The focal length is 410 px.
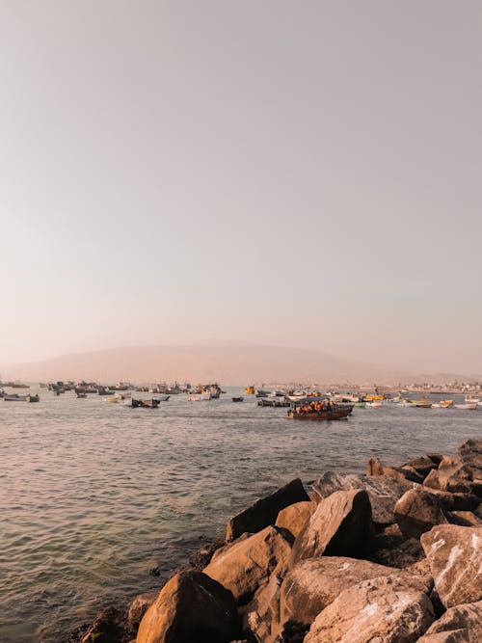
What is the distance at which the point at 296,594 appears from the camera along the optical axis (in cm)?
650

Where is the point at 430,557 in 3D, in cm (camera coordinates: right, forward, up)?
(307, 672, -383)

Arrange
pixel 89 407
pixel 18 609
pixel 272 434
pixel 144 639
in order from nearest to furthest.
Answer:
pixel 144 639, pixel 18 609, pixel 272 434, pixel 89 407

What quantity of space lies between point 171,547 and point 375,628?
873 cm

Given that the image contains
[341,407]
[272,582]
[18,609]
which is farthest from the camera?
[341,407]

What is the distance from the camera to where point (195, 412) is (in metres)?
68.5

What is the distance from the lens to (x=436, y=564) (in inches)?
252

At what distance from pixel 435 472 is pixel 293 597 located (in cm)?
1008

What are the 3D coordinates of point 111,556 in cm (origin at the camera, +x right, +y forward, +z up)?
(-358, 1145, -650)

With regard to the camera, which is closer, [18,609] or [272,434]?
[18,609]

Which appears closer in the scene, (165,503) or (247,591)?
(247,591)

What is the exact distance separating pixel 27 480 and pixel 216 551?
45.3 feet

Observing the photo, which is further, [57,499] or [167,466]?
[167,466]

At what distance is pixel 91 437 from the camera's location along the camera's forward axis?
122ft

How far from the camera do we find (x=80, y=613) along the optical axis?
8781mm

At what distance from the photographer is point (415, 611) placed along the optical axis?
5.05 meters

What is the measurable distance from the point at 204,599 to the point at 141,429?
1537 inches

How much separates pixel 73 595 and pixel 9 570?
241cm

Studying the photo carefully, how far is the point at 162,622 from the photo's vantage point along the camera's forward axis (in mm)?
6242

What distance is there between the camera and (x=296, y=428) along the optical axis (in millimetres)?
46625

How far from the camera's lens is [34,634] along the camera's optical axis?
8102mm

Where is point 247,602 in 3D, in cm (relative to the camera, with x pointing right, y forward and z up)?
(12, 798, -542)

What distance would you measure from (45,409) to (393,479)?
71402mm
